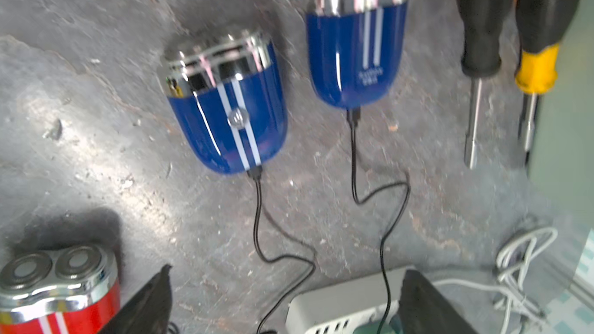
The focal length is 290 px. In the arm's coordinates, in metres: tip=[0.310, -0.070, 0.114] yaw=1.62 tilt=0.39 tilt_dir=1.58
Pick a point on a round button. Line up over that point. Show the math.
Round button: pixel (237, 119)
Where the gripper would land: (232, 168)
Offset right in the picture ≈ 0.004 m
Offset up in the picture ≈ 0.028 m
Picture right, in the arm's axes = (cos(yaw), sin(yaw)) = (cos(1.62), sin(1.62)) = (-0.049, 0.999)
Picture up, in the arm's axes = (-sin(yaw), cos(yaw)) = (-0.999, -0.049)
Move = offset right × picture right + offset up × picture up = 0.004 × (-0.049, 0.999) + 0.028 × (-0.999, -0.049) = (-0.028, 0.003) m
Target = tip + move = (0.310, -0.070) + (-0.028, 0.003) = (0.282, -0.067) m
Distance to move = √((-0.028)² + 0.003²) = 0.028 m
Lined up before the move (within 0.02 m)? 0.028 ≥ 0.02, so no
